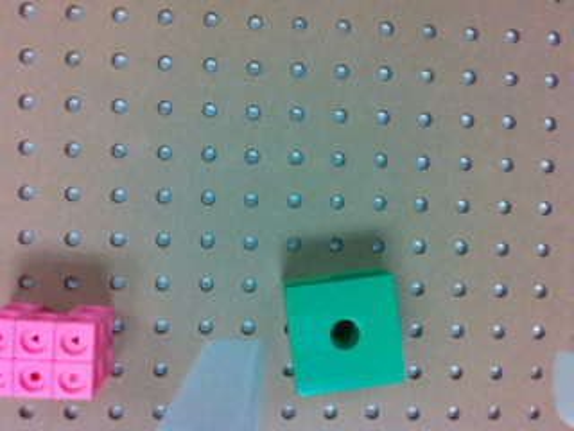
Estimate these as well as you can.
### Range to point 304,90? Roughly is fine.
I'd estimate 32 cm.

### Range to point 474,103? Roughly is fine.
I'd estimate 33 cm.

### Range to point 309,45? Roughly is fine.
I'd estimate 32 cm.

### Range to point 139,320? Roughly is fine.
I'd estimate 32 cm.

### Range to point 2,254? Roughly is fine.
I'd estimate 31 cm.

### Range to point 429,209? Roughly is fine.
I'd estimate 33 cm.

